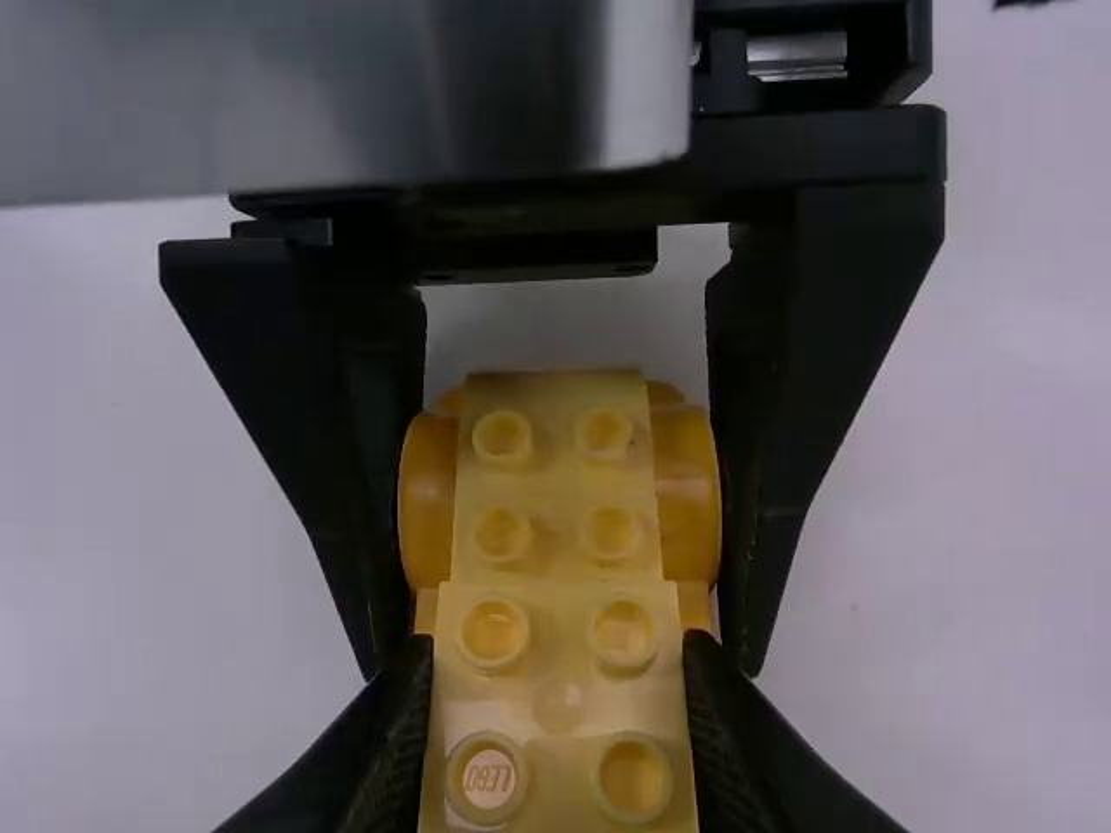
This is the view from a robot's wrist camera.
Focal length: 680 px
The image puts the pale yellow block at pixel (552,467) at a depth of 10.3 centimetres.
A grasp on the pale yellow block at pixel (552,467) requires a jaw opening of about 3.0 centimetres.
